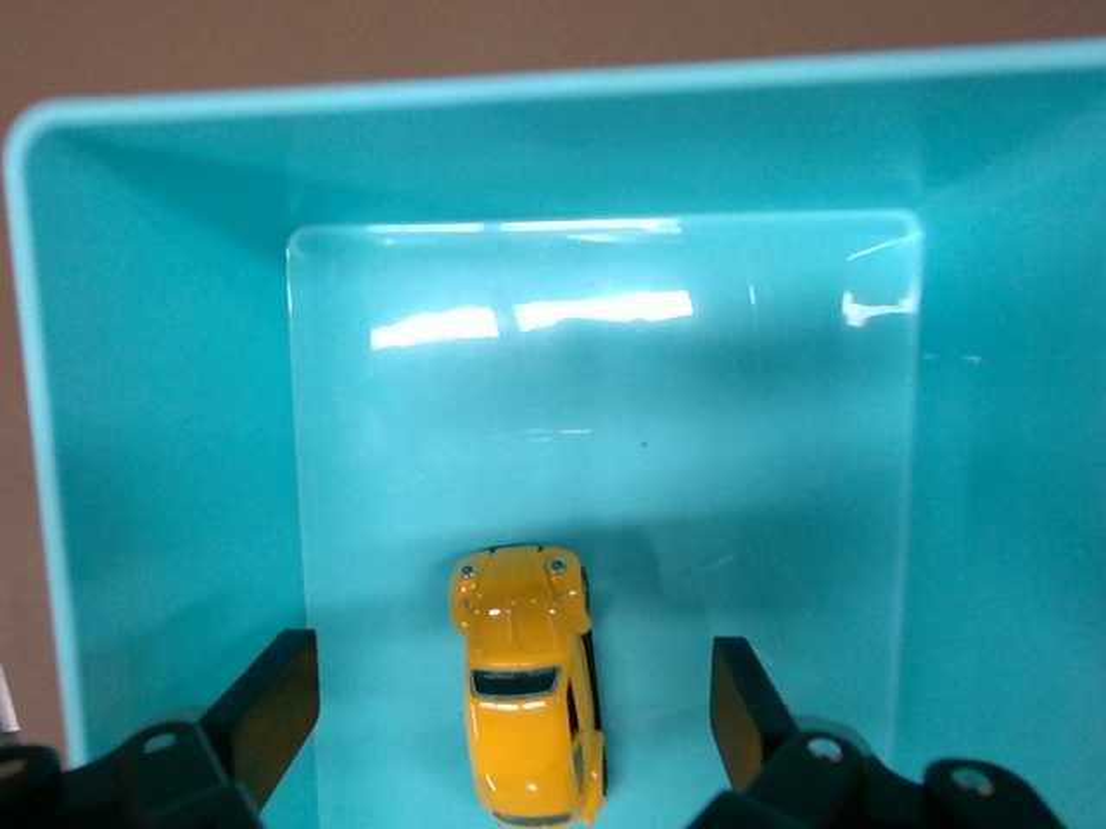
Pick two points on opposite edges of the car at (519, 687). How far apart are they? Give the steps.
Physical span ≈ 4.7 cm
Edges: (465, 693), (594, 679)
Span in the image = sqrt((594 - 465)^2 + (693 - 679)^2) = 130 px
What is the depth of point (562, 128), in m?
0.148
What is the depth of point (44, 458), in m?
0.153
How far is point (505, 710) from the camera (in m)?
0.218
